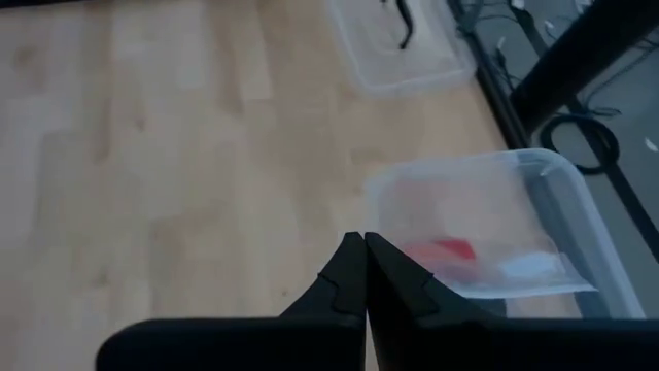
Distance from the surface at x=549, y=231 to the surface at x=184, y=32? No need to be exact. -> 57 cm
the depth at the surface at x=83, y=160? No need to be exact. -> 42 cm
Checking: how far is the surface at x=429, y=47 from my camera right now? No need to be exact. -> 50 cm
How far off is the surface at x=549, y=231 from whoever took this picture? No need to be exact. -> 41 cm
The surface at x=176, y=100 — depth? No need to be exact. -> 45 cm
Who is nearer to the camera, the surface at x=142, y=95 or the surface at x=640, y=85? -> The surface at x=142, y=95
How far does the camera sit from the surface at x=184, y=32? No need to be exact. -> 50 cm
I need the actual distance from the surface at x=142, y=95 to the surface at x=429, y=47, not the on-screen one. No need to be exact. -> 42 cm
